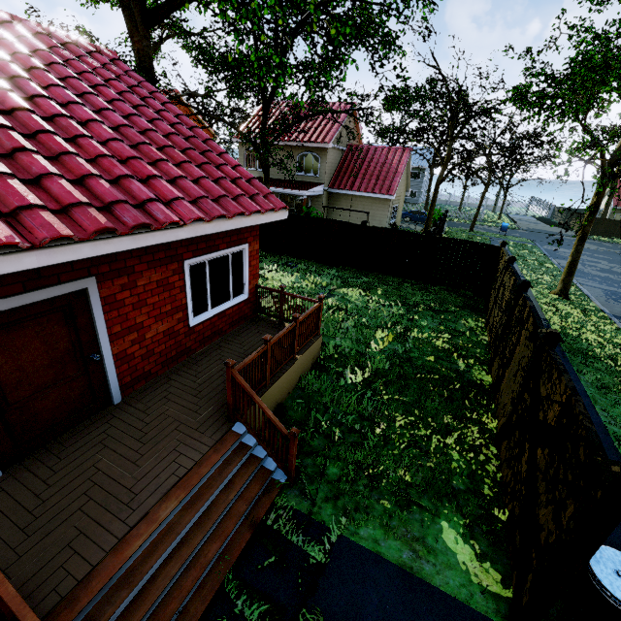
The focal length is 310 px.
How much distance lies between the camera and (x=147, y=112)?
21.7 ft

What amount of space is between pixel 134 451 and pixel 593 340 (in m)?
14.4

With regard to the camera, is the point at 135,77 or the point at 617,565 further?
the point at 135,77

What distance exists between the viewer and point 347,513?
455cm

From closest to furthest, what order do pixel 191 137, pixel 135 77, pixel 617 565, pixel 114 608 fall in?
pixel 114 608 → pixel 617 565 → pixel 191 137 → pixel 135 77

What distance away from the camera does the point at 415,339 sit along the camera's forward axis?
9.78 meters

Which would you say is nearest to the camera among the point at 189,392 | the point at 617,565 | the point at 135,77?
the point at 617,565

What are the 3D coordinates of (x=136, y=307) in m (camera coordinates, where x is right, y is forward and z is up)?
(-2.90, 5.18, 0.06)

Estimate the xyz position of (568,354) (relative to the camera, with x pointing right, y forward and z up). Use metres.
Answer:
(8.31, 10.02, -1.42)

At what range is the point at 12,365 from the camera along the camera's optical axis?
12.7ft

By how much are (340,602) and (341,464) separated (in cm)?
191

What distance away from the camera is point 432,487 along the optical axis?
5.19 m

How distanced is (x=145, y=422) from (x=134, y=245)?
109 inches

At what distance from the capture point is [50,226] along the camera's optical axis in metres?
3.31

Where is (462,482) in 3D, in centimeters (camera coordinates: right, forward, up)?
(261, 534, -296)

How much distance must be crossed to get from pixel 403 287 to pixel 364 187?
41.5 feet

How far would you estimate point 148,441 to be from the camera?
15.1 feet

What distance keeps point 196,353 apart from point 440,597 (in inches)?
223

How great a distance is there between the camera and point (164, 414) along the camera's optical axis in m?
5.12

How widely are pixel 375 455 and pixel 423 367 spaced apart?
11.6 ft

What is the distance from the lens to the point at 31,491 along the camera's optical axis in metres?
3.82

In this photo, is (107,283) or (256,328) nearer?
(107,283)
